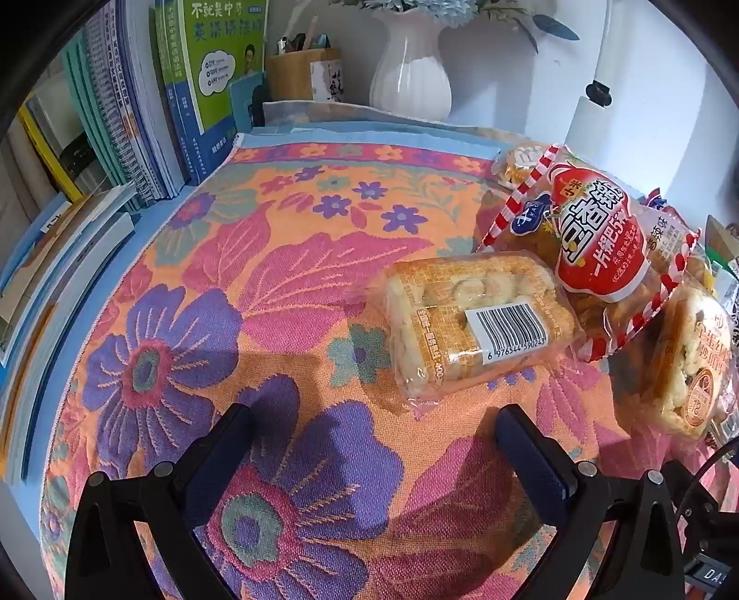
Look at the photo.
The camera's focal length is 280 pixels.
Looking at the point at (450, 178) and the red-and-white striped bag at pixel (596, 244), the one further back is the point at (450, 178).
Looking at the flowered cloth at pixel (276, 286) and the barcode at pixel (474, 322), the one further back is the flowered cloth.
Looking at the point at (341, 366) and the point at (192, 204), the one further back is the point at (192, 204).
